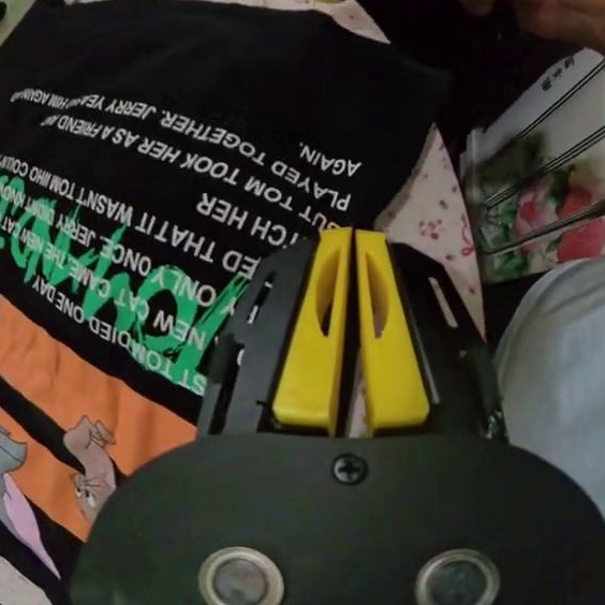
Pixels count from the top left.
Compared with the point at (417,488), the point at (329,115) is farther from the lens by 103mm.
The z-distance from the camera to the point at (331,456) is 56mm.
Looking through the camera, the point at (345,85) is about 153mm away.
